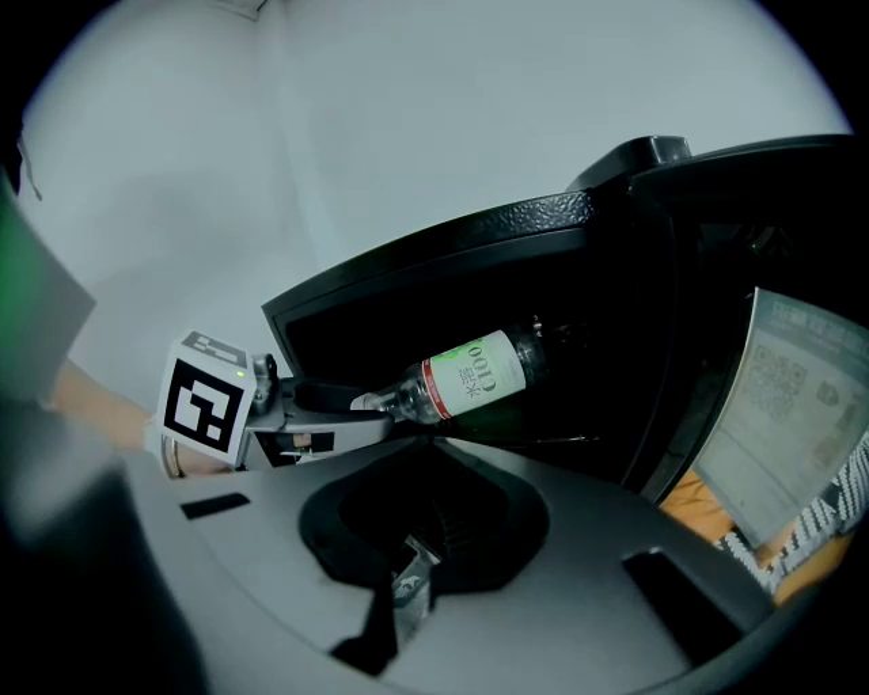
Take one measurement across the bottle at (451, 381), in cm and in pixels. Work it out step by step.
True size ≈ 5.7 cm
Opposite edges: (440, 354), (463, 411)
Apparent size = √((463 - 440)² + (411 - 354)²) = 61 px
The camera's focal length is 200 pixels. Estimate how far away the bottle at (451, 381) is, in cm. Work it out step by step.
Distance = focal length · true size / apparent size = 200 · 5.7 / 61 = 18.7 cm
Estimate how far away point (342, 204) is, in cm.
46.9
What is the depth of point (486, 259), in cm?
11.6
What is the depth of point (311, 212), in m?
0.470
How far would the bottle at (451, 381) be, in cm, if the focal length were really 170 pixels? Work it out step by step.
Distance = focal length · true size / apparent size = 170 · 5.7 / 61 = 15.9 cm
